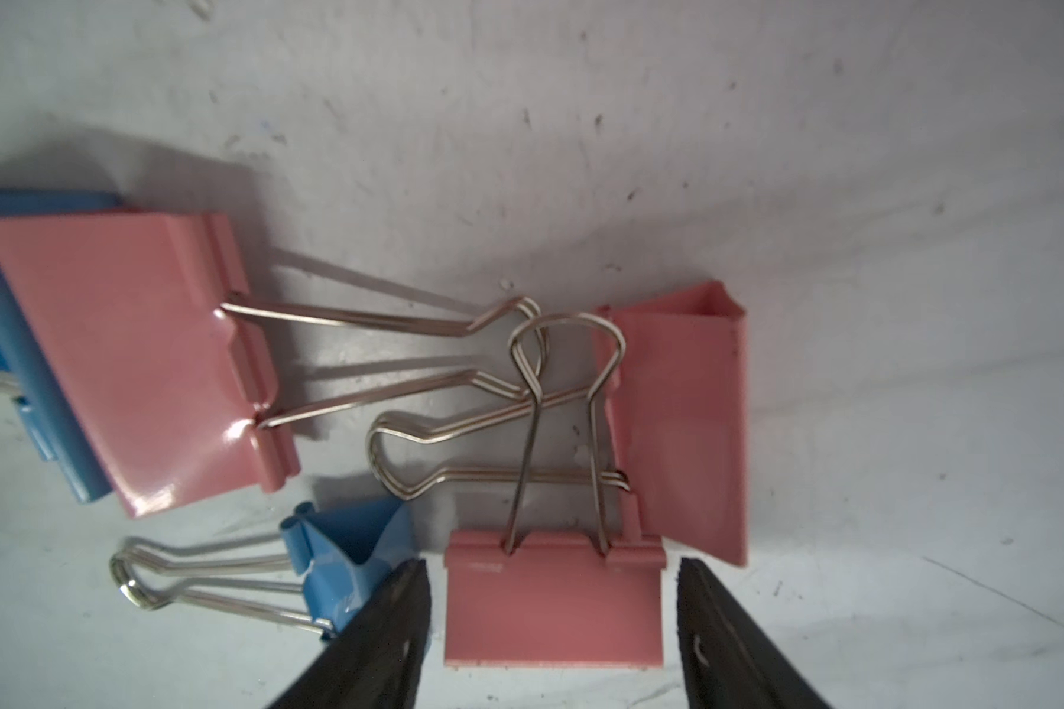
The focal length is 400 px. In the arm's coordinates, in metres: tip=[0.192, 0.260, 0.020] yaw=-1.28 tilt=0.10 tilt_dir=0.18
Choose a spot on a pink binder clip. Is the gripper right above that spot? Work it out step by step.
Pink binder clip: pixel (553, 607)
Where the gripper would land: (557, 581)
Gap right in the image ≈ -0.001 m
Gap up in the image ≈ -0.003 m
Image right, in the arm's axes = (cos(yaw), sin(yaw)) = (cos(-1.28), sin(-1.28)) = (0.287, -0.958)
Image up, in the arm's axes = (-sin(yaw), cos(yaw)) = (0.958, 0.287)
Move = gap right × image right + gap up × image up = -0.001 × (0.287, -0.958) + (-0.003) × (0.958, 0.287) = (-0.003, 0.000) m
New position = tip + move = (0.192, 0.260) + (-0.003, 0.000) = (0.189, 0.260) m
Distance to move = √((-0.003)² + 0.000²) = 0.003 m
Lined up (within 0.02 m)? 0.003 < 0.02, so yes
